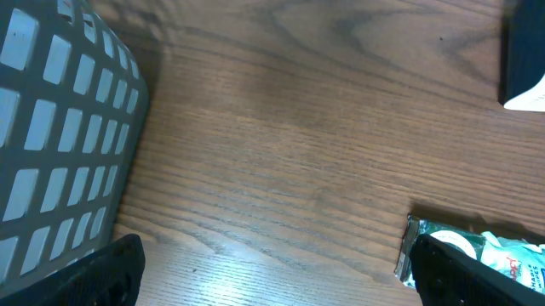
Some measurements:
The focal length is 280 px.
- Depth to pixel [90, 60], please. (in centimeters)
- Pixel [90, 60] sits about 16.7 cm away.
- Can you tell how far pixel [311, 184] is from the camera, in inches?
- Close to 11.0 in.
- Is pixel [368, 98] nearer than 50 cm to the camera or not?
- yes
